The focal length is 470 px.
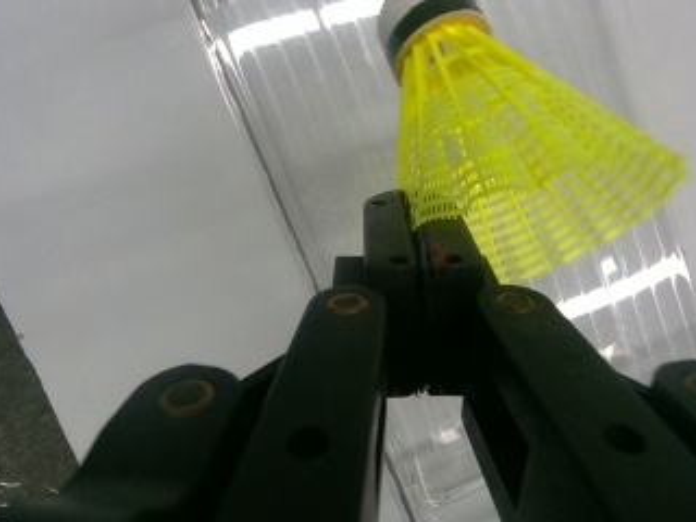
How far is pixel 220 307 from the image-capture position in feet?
0.628

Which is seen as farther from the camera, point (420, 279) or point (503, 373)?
point (420, 279)

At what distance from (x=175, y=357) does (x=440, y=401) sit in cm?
11.0

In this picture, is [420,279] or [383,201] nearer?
[420,279]

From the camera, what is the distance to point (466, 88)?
0.345ft

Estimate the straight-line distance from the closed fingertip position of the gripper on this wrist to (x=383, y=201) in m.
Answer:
0.020

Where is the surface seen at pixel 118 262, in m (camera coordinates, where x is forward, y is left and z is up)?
(0.188, 0.088, 0.000)

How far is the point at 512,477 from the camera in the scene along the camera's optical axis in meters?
0.070

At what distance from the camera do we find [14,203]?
7.25 inches

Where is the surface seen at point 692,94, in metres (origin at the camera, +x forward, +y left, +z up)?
(0.195, -0.151, 0.073)

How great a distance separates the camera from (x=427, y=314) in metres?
0.088

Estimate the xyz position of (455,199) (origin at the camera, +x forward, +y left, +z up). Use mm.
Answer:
(106, -25, 14)

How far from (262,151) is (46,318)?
105 mm

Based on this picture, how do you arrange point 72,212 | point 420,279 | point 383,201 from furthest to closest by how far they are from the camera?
point 72,212 → point 383,201 → point 420,279

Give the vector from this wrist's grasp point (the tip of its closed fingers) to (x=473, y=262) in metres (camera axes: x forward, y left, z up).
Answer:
(-0.020, -0.011, -0.005)

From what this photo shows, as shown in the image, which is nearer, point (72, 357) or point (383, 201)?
point (383, 201)

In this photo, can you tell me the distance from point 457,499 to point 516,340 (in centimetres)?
16.5

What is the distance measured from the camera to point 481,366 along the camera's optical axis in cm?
8.0

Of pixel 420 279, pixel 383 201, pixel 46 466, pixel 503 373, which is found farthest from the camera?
pixel 46 466

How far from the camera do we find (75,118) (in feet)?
0.599

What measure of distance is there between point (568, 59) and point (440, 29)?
0.371 feet

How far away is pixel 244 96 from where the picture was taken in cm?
18.5

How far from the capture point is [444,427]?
201 mm

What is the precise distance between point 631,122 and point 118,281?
0.221 meters

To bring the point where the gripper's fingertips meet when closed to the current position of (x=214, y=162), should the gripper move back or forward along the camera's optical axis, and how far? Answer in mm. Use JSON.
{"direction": "forward", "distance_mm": 80}

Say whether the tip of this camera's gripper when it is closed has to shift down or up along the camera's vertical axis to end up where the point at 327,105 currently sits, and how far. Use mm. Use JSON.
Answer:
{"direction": "up", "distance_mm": 57}

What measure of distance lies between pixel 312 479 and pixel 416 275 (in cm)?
4.7
